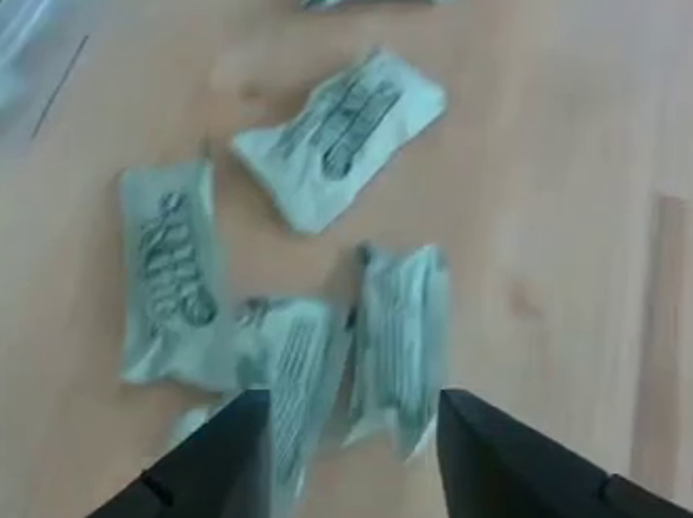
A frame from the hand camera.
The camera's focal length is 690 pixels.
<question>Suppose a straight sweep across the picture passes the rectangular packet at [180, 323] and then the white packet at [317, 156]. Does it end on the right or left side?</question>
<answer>right</answer>
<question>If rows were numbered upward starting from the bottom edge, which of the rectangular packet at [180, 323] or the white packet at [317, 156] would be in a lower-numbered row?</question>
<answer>the rectangular packet</answer>
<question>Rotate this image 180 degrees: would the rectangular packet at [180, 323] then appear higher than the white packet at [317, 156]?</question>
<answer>yes</answer>
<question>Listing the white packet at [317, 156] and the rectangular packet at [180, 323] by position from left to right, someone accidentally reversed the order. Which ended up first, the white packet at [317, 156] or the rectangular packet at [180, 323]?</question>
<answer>the white packet</answer>
